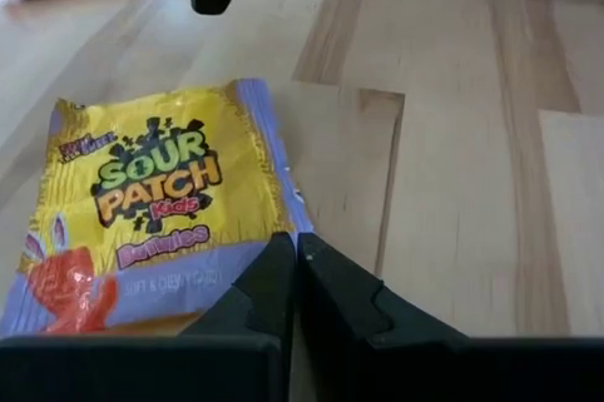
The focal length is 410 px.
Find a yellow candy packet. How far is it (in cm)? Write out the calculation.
Location: (168, 194)
Edges: (30, 221), (296, 190)
Size in the image = sqrt((296 - 30)^2 + (221 - 190)^2) = 268 px
Actual size ≈ 7.6 cm
Depth = focal length * actual size / size in the image = 410 * 7.6 / 268 = 11.6 cm
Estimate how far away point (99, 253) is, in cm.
10.6
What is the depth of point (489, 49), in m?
0.16
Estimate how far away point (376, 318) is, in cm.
6.2
